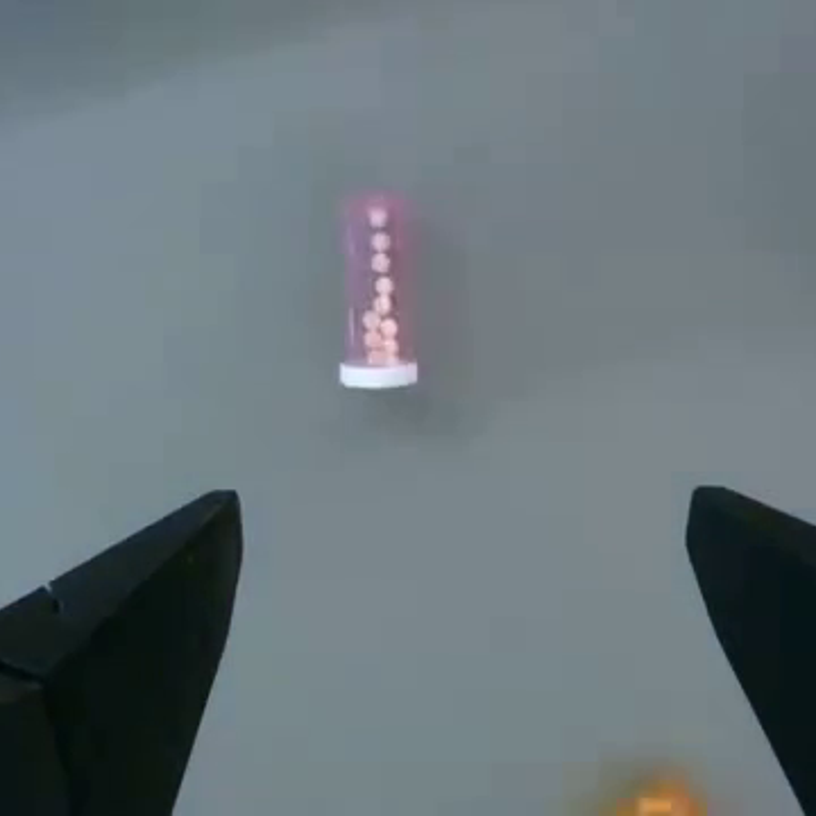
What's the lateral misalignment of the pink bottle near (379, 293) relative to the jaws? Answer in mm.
It's 23 millimeters left.
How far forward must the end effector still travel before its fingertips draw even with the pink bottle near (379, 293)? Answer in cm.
Roughly 15.2 centimeters ahead of the tips.
